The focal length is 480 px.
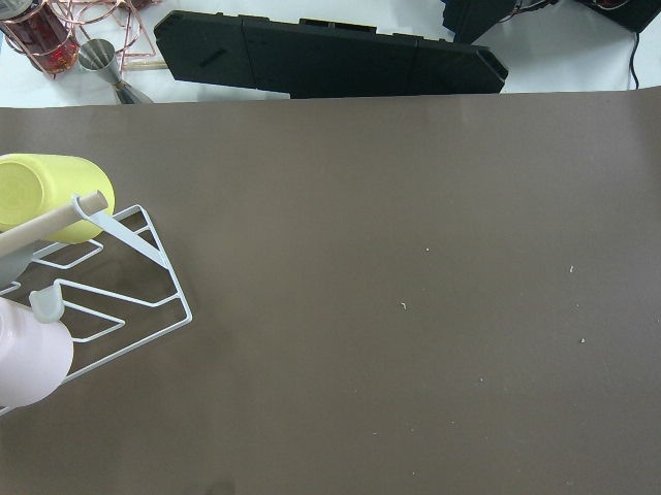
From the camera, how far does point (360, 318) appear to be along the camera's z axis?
1.557 feet

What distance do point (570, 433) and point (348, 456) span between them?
21.0 centimetres

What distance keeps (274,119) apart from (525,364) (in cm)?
36.2

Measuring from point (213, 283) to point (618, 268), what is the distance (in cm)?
41.1

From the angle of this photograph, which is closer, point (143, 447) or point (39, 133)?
point (143, 447)

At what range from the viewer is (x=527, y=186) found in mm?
510

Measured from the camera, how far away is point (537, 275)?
48.7 cm

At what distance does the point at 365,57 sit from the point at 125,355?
395 mm

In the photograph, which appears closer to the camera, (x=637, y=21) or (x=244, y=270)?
(x=244, y=270)

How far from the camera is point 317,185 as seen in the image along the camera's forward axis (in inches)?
20.03

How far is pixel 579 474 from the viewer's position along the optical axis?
44.1 centimetres

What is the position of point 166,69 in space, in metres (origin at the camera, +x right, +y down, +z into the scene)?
(-0.224, -0.247, 0.654)

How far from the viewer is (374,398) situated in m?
0.456

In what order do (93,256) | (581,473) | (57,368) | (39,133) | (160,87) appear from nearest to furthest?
(57,368), (581,473), (93,256), (39,133), (160,87)

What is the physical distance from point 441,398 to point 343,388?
3.69 inches

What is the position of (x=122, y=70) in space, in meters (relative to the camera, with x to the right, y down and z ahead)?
(-0.284, -0.245, 0.652)

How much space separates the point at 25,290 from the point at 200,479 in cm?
25.5

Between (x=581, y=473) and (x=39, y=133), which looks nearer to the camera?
(x=581, y=473)

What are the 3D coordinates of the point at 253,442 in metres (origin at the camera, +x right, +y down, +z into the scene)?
(-0.072, 0.179, 0.445)

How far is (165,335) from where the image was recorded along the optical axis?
1.537ft

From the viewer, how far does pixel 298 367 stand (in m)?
0.462

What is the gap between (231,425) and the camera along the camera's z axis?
1.472 feet

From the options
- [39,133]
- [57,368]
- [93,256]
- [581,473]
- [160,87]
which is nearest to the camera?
[57,368]
